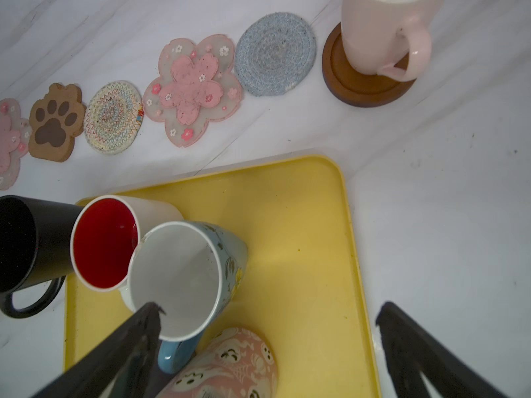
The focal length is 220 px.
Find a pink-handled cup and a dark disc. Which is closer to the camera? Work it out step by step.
Pink-handled cup: at (380, 37), depth ≈ 18.3 cm
Dark disc: at (346, 86), depth ≈ 25.3 cm
Depths: 18.3 < 25.3
Closer to the camera: pink-handled cup
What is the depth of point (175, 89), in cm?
31.7
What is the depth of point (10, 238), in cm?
24.7
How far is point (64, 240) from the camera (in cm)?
23.3
